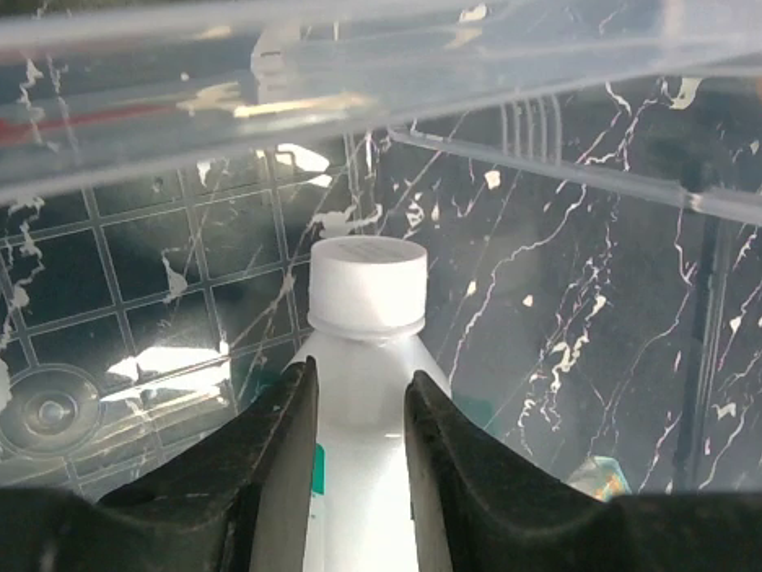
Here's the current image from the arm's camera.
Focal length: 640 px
(1) From the tips of the fingers, how far is it to the white bottle seen at (367,276)?
A. 2.6 cm
B. 1.3 cm
Solution: A.
